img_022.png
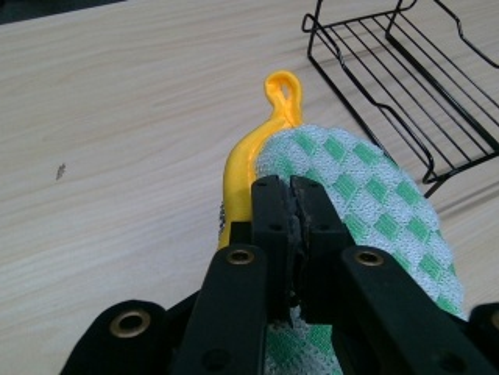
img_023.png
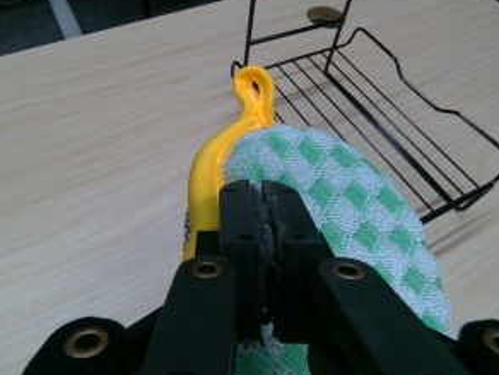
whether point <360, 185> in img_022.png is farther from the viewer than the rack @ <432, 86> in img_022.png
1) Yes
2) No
2
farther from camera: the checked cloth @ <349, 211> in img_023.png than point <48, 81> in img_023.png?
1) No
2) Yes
1
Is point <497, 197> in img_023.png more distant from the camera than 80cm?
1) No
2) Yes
1
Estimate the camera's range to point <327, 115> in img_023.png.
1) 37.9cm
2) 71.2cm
1
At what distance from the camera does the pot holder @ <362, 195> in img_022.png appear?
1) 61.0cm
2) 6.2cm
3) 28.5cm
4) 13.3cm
4
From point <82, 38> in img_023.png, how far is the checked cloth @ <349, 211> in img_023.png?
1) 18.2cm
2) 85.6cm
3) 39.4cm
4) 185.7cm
3
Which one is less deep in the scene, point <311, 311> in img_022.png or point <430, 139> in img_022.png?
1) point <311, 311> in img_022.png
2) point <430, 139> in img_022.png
1
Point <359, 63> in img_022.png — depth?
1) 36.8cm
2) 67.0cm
1
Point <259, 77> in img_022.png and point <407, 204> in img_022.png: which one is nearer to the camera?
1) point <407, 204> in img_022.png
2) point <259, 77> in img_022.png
1
